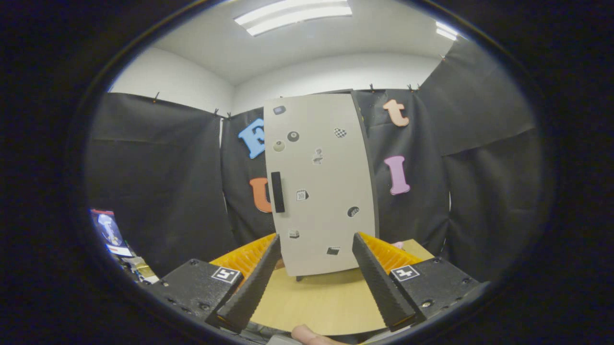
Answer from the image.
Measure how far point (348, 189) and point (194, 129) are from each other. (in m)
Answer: roughly 1.312 m
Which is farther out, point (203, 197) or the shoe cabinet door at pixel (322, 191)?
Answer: point (203, 197)
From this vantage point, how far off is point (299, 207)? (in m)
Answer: roughly 0.453 m
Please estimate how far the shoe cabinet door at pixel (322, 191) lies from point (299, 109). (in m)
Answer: roughly 0.320 m
